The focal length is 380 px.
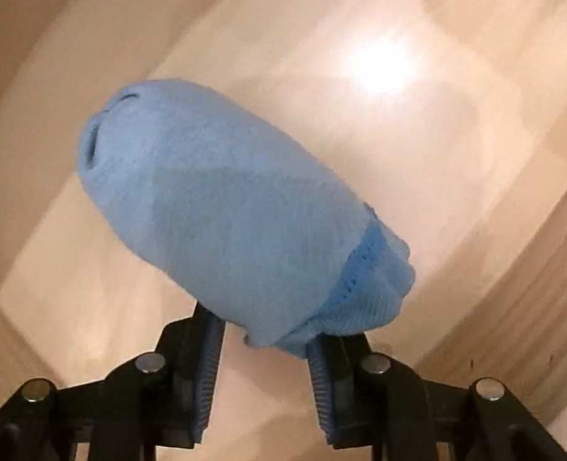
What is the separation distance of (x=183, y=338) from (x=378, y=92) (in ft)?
0.318

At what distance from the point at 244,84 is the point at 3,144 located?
0.354 ft

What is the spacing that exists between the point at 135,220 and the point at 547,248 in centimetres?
14.7

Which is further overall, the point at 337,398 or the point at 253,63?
the point at 253,63

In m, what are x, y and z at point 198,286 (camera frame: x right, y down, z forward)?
(-0.021, 0.014, 0.091)

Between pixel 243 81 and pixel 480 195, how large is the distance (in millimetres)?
93

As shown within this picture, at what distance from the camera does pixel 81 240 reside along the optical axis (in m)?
0.133

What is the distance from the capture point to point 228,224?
8.7 centimetres

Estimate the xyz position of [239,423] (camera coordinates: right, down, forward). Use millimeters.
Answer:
(-17, 80, 144)

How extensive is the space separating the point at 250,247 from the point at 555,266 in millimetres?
126

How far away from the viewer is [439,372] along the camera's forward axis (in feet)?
0.443

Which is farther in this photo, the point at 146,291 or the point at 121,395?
the point at 146,291

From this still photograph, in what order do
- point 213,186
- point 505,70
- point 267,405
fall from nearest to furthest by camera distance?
1. point 213,186
2. point 505,70
3. point 267,405

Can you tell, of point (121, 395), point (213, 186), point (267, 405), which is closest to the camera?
point (121, 395)

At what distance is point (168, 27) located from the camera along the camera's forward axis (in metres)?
0.118

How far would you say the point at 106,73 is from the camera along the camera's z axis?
122 millimetres

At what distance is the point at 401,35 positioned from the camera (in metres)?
0.116

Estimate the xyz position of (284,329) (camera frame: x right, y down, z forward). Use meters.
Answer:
(0.000, 0.024, 0.089)

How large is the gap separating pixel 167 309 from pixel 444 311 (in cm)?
10.3

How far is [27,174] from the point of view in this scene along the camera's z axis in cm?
13.0

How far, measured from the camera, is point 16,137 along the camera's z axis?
128 mm

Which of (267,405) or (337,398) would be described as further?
(267,405)

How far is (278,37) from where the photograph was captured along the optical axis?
11.8cm
